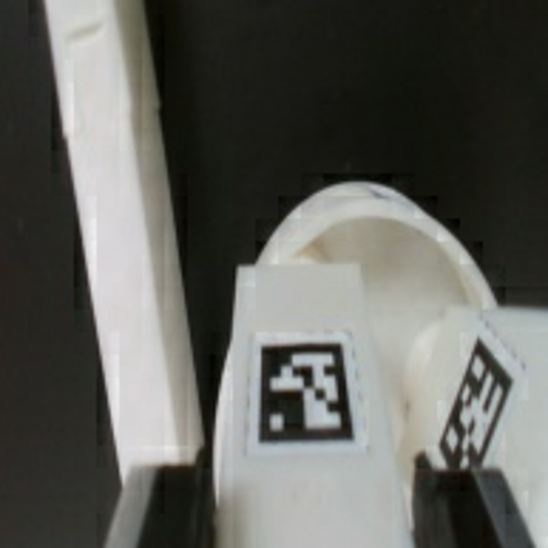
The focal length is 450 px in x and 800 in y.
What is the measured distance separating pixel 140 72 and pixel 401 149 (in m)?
0.095

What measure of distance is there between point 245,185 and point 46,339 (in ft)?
0.287

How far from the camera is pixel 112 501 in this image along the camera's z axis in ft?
0.622

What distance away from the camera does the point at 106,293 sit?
0.147 metres

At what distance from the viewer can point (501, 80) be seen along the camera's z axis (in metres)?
0.161

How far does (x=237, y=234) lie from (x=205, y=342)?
0.028 m

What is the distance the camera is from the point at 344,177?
0.168 meters

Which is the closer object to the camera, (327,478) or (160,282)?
(327,478)

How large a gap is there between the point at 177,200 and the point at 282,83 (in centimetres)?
4.7

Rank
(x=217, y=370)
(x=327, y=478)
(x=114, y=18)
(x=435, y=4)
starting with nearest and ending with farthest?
(x=327, y=478)
(x=114, y=18)
(x=435, y=4)
(x=217, y=370)

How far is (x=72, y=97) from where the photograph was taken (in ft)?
0.457

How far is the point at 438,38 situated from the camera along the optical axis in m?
0.160

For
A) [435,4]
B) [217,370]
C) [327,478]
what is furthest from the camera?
[217,370]

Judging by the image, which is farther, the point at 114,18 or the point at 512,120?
the point at 512,120

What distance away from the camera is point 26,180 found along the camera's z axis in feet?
0.573

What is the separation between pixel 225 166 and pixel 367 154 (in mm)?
54

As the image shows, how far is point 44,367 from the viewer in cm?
18.4

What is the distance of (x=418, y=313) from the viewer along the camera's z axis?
0.138 m

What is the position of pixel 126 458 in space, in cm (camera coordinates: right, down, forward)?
(-5.0, 3.5, 15.3)

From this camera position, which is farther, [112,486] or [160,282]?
[112,486]

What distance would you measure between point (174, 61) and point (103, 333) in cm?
6.1

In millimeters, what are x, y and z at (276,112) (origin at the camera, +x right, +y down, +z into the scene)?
(1, -34, 166)

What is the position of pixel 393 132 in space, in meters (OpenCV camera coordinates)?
(0.044, -0.030, 0.165)
